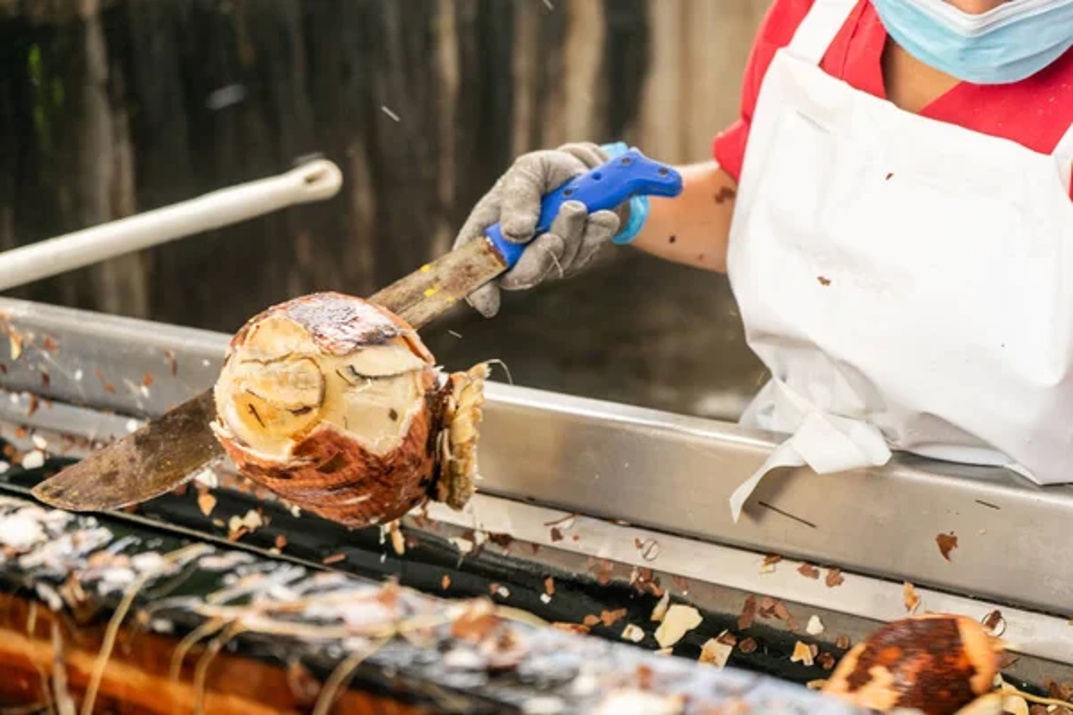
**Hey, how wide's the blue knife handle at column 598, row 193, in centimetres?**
2.9 cm

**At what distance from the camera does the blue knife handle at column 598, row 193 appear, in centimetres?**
121.0 cm

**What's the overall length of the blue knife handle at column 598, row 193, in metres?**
0.135 m

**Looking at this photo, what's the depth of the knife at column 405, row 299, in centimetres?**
116.0 cm

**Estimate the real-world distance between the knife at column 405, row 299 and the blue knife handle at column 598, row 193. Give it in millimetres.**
160 mm

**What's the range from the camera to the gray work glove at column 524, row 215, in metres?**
1.183 m

